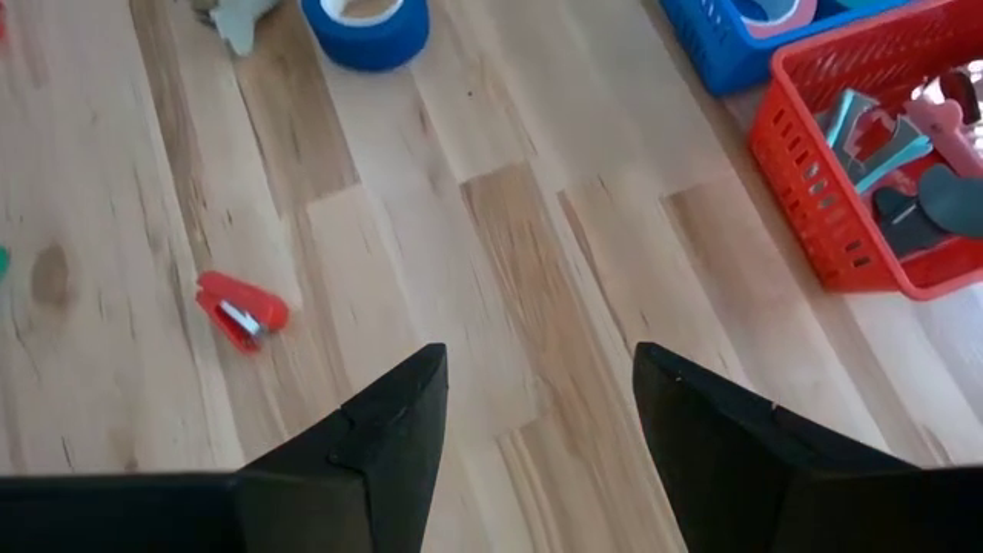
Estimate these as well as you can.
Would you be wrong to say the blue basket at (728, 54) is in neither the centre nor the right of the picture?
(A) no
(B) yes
B
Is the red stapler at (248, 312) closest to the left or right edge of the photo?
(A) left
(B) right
A
